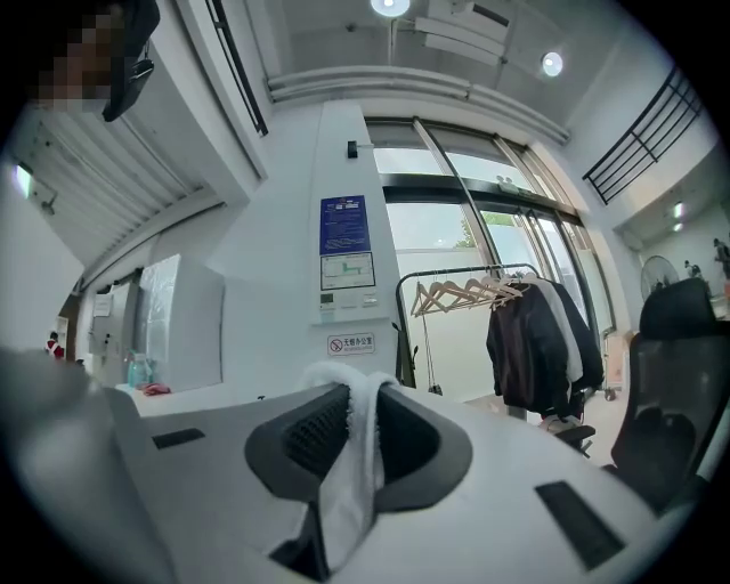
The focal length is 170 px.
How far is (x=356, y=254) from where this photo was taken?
988mm

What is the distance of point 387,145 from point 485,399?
3210mm

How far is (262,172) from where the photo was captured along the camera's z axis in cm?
117.8

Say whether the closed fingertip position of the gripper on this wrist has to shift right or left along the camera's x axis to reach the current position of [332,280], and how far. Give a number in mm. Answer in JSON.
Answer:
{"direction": "left", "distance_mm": 178}

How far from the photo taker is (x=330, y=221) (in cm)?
105.4

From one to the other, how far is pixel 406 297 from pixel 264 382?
3.078 ft

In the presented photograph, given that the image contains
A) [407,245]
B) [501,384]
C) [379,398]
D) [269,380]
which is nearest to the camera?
[379,398]

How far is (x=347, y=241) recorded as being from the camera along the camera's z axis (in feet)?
3.324

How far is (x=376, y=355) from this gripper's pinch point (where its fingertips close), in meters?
0.824

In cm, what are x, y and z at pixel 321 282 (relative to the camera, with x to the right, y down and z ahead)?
(-24.9, -7.3, 94.3)

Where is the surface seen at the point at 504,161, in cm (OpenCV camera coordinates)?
(246.7, -238.1, 207.6)

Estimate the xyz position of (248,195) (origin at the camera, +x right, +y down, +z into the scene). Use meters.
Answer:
(-0.943, -0.803, 1.109)

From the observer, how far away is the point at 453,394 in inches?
41.71

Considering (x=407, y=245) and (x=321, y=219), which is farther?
(x=407, y=245)

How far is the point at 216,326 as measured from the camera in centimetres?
84.3

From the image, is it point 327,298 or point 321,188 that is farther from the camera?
point 321,188

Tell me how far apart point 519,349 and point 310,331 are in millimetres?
1203

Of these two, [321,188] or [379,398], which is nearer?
[379,398]

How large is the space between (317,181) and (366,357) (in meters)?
1.308

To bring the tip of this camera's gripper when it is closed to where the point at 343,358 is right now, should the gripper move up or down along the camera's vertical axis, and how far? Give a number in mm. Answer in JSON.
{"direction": "down", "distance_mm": 283}

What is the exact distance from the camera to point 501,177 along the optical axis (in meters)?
1.631

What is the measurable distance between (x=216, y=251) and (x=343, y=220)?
38.98 inches

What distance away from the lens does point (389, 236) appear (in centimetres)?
103.3

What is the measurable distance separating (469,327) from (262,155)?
2.191 m

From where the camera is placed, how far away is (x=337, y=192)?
113.1 cm

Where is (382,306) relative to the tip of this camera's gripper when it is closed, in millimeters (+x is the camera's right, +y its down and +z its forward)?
(98, 5, 802)

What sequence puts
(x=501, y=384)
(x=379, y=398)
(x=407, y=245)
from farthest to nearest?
(x=407, y=245) → (x=501, y=384) → (x=379, y=398)
